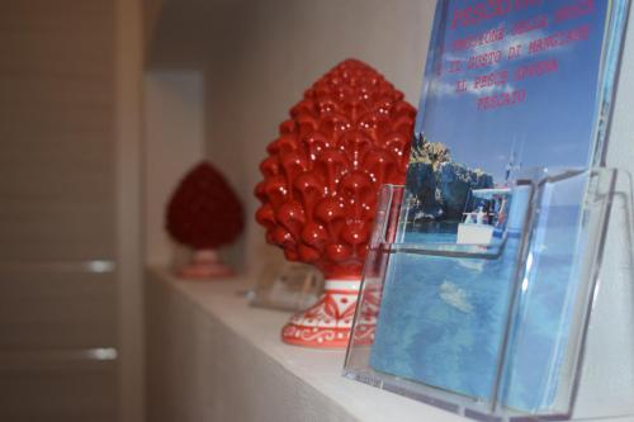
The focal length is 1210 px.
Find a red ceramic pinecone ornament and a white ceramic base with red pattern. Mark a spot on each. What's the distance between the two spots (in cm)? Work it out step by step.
Red ceramic pinecone ornament: at (334, 186), depth ≈ 81.6 cm
White ceramic base with red pattern: at (325, 317), depth ≈ 86.1 cm
Gap in the image plane ≈ 9.2 cm
Depth gap = 86.1 - 81.6 = 4.5 cm
Straight-line distance = √(gap in the image plane² + depth gap²) = √(9.2² + 4.5²) = 10.2 cm
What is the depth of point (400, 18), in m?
0.964
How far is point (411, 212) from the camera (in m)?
0.736
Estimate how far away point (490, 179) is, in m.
0.678
